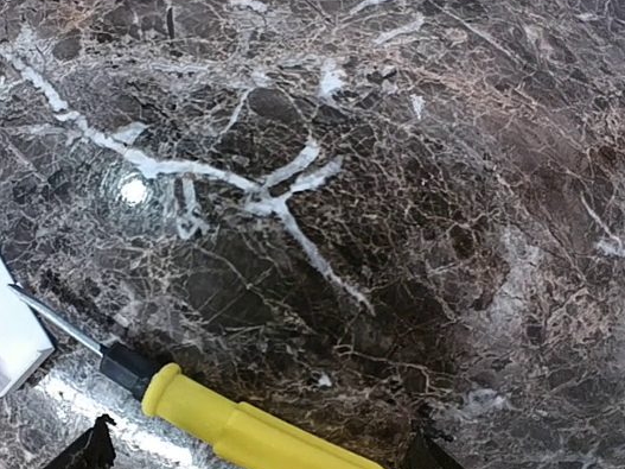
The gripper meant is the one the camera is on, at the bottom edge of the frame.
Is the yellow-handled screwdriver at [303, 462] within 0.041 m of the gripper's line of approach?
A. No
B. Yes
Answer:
B
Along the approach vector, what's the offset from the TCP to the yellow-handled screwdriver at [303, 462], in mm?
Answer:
7 mm
